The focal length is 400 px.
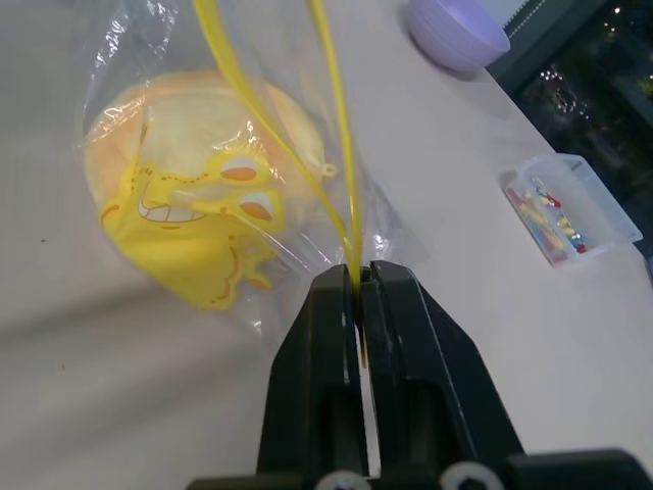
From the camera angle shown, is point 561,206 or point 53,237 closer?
point 53,237

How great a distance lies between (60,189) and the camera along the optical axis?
16.6cm

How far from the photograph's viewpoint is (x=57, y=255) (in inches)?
5.97

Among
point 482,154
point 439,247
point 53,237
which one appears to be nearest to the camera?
point 53,237

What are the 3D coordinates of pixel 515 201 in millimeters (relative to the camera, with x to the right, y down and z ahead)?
(174, -40, 365)

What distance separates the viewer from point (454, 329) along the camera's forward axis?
0.071 meters

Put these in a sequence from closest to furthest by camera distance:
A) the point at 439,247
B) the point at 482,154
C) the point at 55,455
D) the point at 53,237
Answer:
the point at 55,455 < the point at 53,237 < the point at 439,247 < the point at 482,154

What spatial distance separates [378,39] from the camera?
0.406 meters

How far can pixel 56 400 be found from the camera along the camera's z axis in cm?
12.7

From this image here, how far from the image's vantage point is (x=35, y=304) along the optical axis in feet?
0.454

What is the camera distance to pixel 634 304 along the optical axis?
385 millimetres

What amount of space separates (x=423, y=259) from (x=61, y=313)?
0.637 ft

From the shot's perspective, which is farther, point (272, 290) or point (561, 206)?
point (561, 206)

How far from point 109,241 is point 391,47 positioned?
35.6cm

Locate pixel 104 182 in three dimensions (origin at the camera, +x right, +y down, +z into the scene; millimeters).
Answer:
(-83, -24, 147)

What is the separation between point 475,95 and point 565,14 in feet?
1.113

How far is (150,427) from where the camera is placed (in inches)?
5.35

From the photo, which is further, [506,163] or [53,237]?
[506,163]

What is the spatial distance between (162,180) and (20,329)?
69 millimetres

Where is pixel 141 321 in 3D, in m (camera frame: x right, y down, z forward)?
(-0.072, 0.030, 0.154)

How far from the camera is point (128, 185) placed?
5.69 inches

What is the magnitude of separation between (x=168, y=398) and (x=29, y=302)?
6.0 centimetres

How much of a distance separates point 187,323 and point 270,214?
0.190ft
